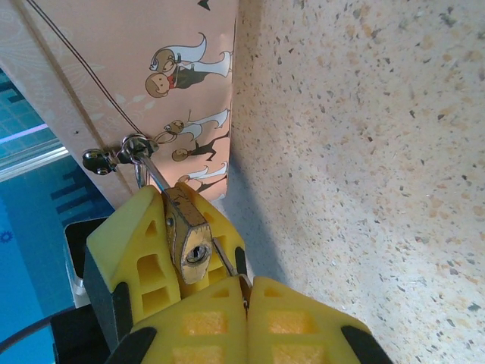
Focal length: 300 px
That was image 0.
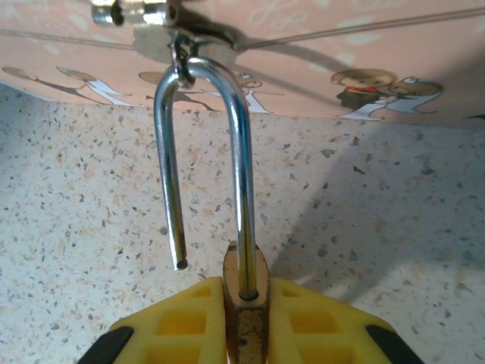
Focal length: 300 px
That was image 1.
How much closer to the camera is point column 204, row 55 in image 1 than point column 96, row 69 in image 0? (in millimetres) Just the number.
50
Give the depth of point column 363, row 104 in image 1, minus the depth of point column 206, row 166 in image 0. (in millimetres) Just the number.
-107
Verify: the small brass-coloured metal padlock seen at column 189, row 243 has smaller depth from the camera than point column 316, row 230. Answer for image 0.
Yes.
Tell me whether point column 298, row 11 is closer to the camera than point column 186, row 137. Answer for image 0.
Yes.
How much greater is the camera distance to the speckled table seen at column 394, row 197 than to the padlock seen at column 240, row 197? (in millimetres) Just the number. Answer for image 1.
29
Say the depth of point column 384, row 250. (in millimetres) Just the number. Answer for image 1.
96
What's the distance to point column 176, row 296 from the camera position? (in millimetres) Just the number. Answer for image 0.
116
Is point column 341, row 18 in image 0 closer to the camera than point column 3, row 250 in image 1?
Yes.
